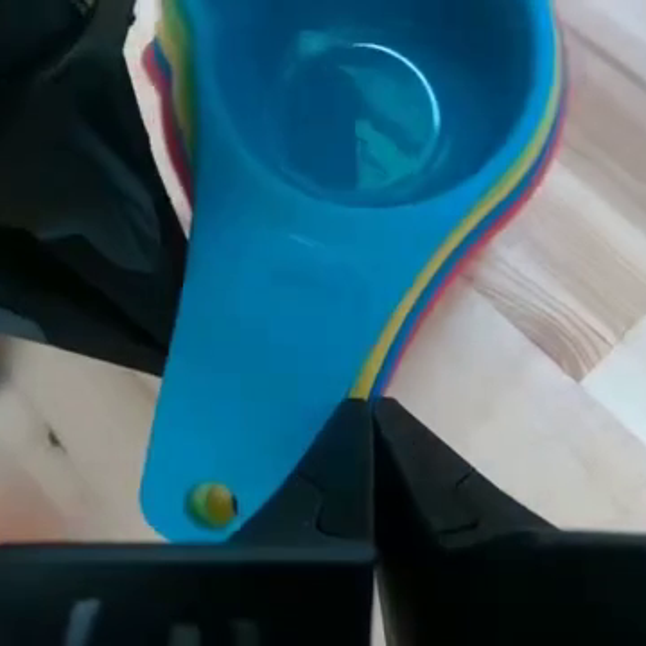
Which way should you move, and how far in each direction, so you point directly at the stacked handles located at 343,388? Answer in a sentence.
Answer:
Move the gripper 4 mm to the left and 7 mm up.
